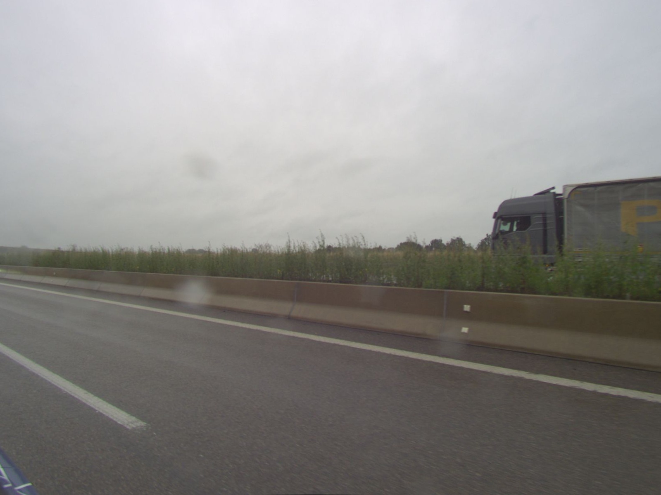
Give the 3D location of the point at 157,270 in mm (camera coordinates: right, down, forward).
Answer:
(-6271, 814, 14746)

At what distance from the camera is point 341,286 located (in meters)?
9.52

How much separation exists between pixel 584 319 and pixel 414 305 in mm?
2539

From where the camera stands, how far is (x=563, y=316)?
19.4 feet

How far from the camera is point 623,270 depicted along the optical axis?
611 cm

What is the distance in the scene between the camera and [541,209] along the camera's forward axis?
655 inches

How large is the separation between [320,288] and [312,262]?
1.17m

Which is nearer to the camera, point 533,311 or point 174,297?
point 533,311

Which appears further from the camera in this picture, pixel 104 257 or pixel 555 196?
pixel 104 257

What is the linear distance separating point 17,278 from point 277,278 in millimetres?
20754

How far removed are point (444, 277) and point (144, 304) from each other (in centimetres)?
930

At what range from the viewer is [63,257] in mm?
20459

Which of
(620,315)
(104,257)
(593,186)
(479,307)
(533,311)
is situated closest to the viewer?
(620,315)

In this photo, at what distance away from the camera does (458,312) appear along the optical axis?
682 cm

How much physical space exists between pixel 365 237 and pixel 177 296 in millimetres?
6344

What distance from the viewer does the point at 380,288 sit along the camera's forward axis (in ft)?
29.2

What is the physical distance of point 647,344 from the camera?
5.29 m

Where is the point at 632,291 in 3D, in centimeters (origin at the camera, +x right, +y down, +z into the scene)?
(437, 62, 614)

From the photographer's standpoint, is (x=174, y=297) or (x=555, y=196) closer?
(x=174, y=297)

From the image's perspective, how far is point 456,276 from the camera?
24.7 ft

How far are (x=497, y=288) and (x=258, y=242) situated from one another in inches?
243

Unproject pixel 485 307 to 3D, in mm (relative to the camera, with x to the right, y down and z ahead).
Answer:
(2436, 918, 6587)

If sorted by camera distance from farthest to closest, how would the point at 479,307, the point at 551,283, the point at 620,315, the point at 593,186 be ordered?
the point at 593,186 > the point at 551,283 > the point at 479,307 > the point at 620,315
